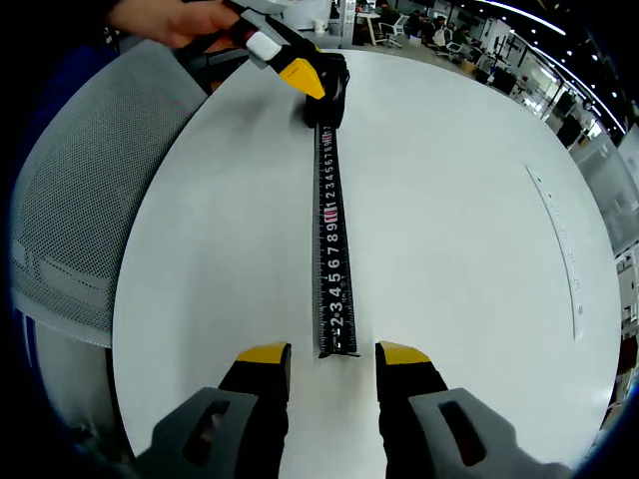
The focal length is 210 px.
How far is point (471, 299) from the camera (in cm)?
14.8
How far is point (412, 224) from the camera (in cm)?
17.5
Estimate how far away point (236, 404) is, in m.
0.050
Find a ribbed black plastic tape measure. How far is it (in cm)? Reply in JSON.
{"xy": [337, 339], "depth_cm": 12.0}
